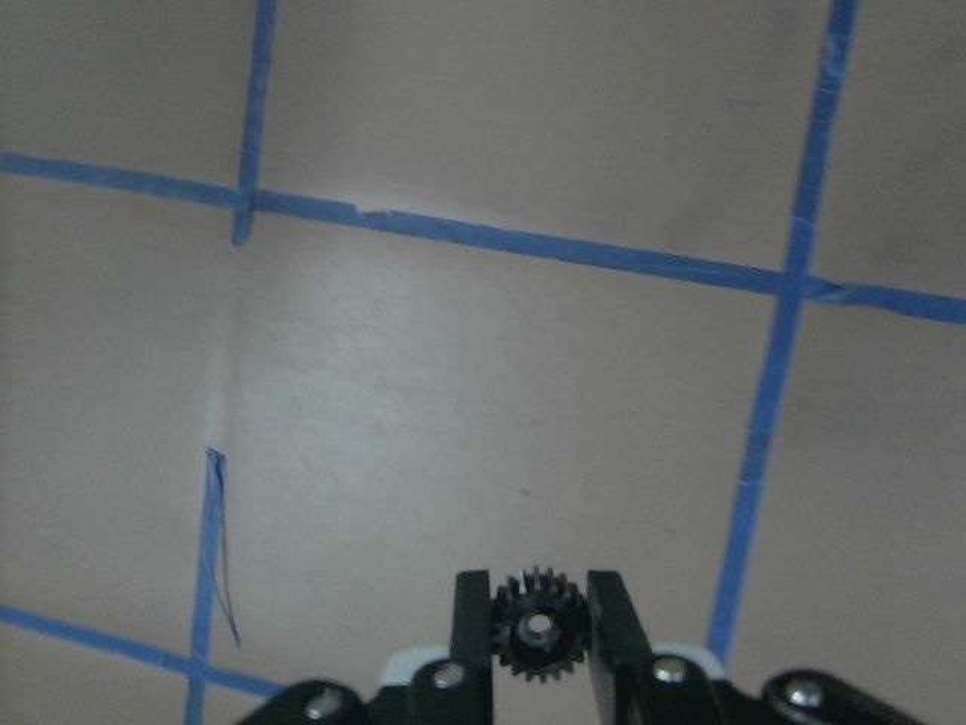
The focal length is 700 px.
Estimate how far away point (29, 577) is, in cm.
38.0
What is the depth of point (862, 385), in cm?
28.8
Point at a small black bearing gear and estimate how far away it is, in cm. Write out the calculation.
Location: (541, 620)
Edge pixels: (541, 573), (541, 680)
Apparent size = 680 − 573 = 107 px
Physical size ≈ 2.1 cm
Depth = focal length × physical size ÷ apparent size = 700 × 2.1 ÷ 107 = 13.7 cm
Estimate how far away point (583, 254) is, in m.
0.30
